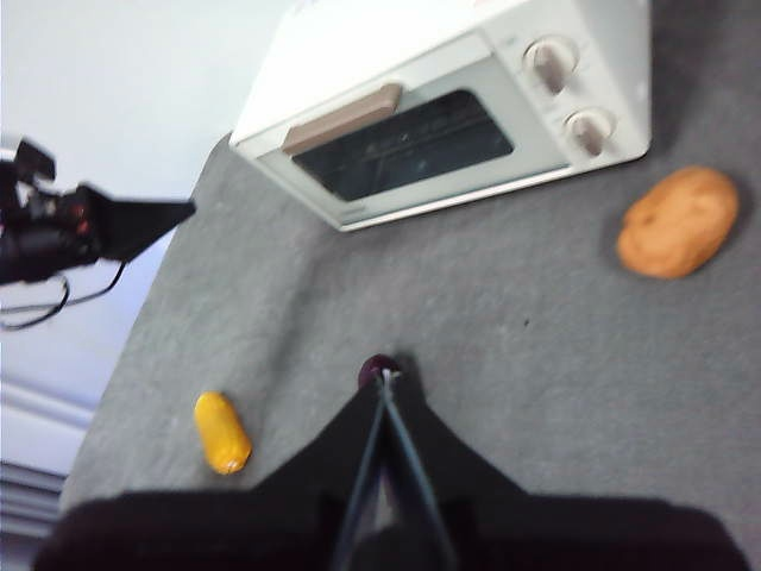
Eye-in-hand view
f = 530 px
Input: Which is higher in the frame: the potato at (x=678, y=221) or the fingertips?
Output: In the frame, the potato at (x=678, y=221) appears higher than the fingertips.
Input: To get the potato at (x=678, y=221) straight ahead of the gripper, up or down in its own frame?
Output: The gripper should go down.
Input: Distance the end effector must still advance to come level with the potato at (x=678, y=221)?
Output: Around 25.4 cm to go.
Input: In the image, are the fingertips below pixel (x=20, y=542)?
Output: No.
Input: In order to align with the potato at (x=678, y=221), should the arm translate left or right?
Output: Hmm, right.
